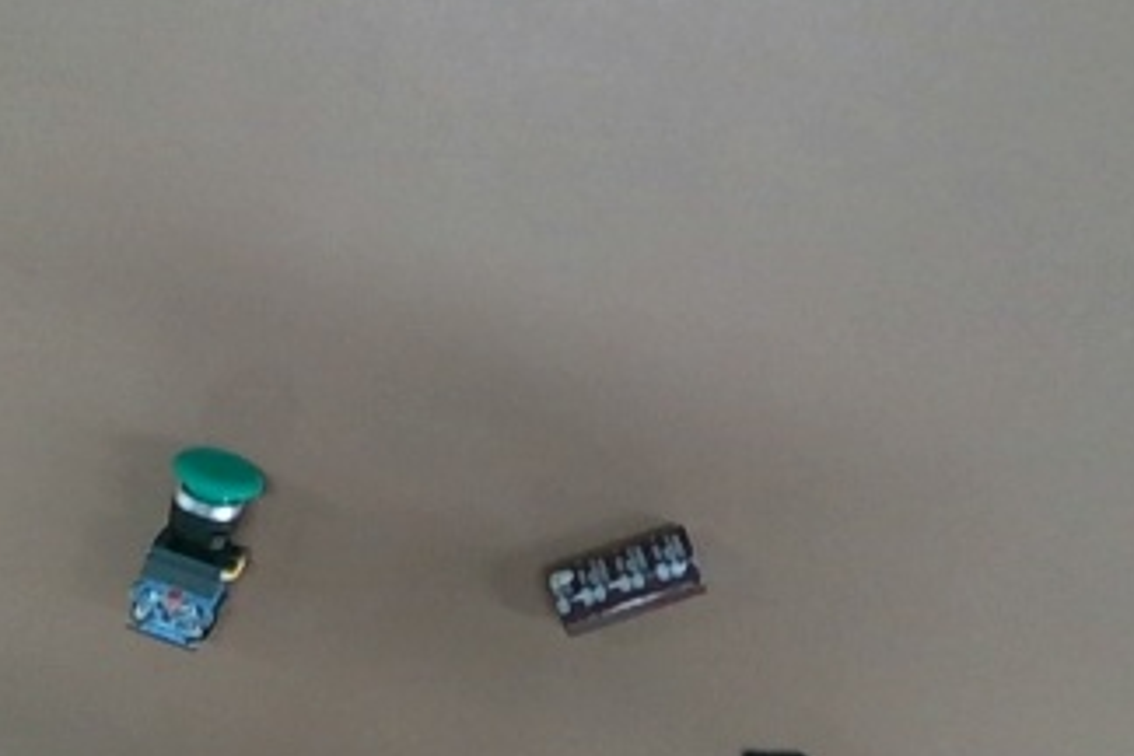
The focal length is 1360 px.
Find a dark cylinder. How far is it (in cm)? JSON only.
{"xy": [624, 579], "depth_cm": 56.4}
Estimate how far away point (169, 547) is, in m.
0.566
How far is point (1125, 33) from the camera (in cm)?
54.3
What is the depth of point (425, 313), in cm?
57.3
